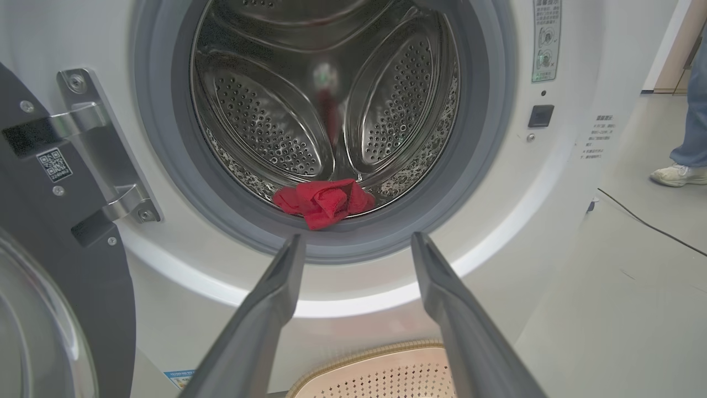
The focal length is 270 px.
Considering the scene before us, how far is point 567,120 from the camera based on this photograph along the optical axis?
0.248 metres

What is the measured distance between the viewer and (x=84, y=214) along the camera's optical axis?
0.191 meters

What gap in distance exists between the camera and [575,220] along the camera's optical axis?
1.028ft

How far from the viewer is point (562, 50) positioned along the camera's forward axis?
21.6cm

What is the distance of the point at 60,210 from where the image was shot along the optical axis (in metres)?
0.174

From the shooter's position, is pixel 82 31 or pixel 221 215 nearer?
pixel 82 31

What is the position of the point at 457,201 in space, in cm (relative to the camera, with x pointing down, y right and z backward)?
(-1.1, 11.2, -29.3)

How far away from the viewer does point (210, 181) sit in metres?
0.262

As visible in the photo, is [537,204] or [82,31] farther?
[537,204]

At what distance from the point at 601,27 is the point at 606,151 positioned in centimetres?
12.1

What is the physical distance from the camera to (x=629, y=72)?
0.723 ft

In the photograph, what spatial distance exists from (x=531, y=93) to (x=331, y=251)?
0.851 ft

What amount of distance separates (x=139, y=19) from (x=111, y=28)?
2.1cm

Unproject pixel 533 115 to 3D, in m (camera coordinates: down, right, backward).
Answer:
(-0.091, 0.169, -0.249)

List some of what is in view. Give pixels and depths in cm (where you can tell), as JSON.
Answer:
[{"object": "washing machine", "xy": [557, 193], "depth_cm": 28.5}, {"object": "cream basket", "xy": [386, 360]}]

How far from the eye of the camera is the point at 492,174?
0.283m

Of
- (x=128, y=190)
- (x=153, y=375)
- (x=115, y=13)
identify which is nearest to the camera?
(x=115, y=13)

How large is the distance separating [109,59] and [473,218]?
1.189 feet
